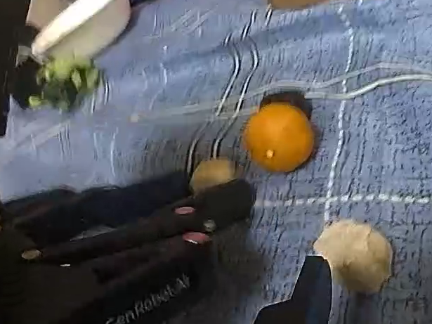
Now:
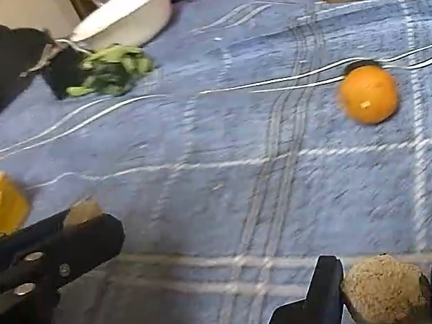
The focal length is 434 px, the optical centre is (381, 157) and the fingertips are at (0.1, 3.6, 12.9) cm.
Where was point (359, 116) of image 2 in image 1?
[265, 164]
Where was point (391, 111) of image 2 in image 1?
[306, 156]
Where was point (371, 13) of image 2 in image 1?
[308, 25]
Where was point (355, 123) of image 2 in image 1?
[264, 170]
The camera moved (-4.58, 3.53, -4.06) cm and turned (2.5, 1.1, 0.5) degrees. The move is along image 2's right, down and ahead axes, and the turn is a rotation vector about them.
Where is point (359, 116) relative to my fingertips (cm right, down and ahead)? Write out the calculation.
In image 1: (265, 164)
Lens distortion: small
With the camera's turn undone = (265, 164) rotated by (-2.5, -1.1, -0.5) degrees = (256, 184)
Parallax in x = 256 - 359 = -103 px
Pixels from centre = 256 - 381 = -125 px
Depth = (focal length · move right - pixels from centre · move ahead) / parallax = (434 · (-4.58) - (-125) · (-4.06)) / (-103) = (-1987.72 - 507.5) / (-103) = -2495.22 / (-103) = 24.2 cm
Right of the camera = (x - centre x) · depth / focal length = (359 - 381) · 24.2 / 434 = -1.2 cm
Down from the camera = (y - centre y) · depth / focal length = (116 - 157) · 24.2 / 434 = -2.3 cm
From the fingertips = (right, down, depth) - fingertips = (-1.2, -2.3, 24.2) - (0.1, 3.6, 12.9) = (-1.3, -5.9, 11.3) cm
Between the fingers? no
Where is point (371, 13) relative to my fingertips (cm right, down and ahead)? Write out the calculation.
In image 1: (308, 25)
Lens distortion: small
With the camera's turn undone = (308, 25) rotated by (-2.5, -1.1, -0.5) degrees = (299, 46)
Parallax in x = 299 - 371 = -72 px
Pixels from centre = 299 - 381 = -82 px
Depth = (focal length · move right - pixels from centre · move ahead) / parallax = (434 · (-4.58) - (-82) · (-4.06)) / (-72) = (-1987.72 - 332.92) / (-72) = -2320.64 / (-72) = 32.2 cm
Right of the camera ≈ -0.8 cm
Down from the camera ≈ -11.2 cm
From the fingertips = (right, down, depth) - fingertips = (-0.8, -11.2, 32.2) - (0.1, 3.6, 12.9) = (-0.9, -14.8, 19.3) cm
Between the fingers? no
